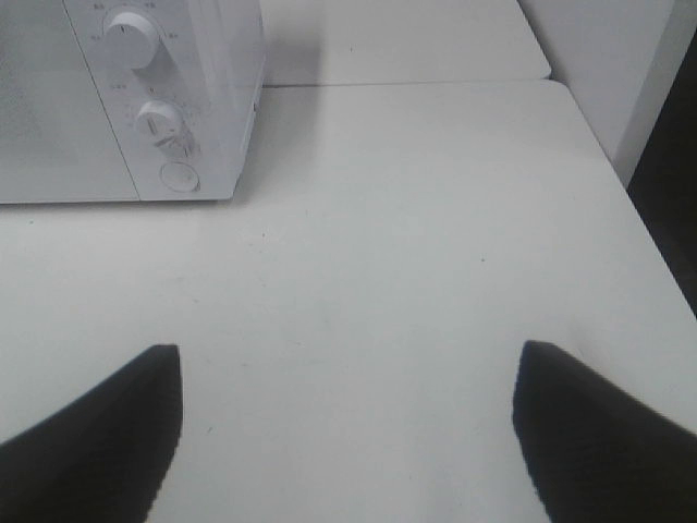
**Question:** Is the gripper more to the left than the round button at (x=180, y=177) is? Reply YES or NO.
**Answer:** NO.

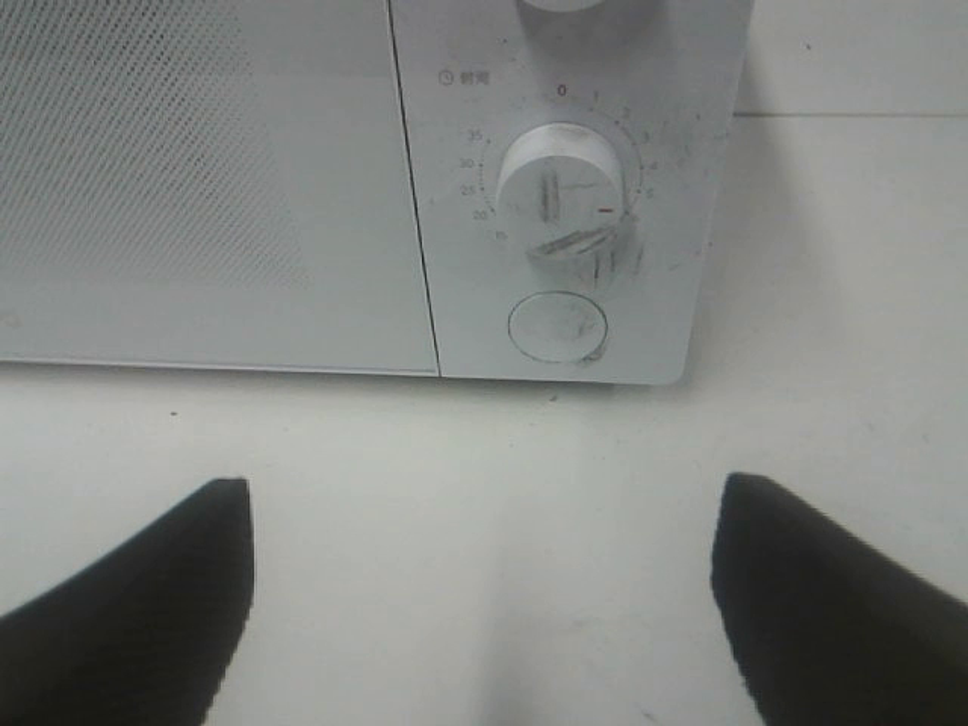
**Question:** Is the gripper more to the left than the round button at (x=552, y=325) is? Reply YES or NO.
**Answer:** YES.

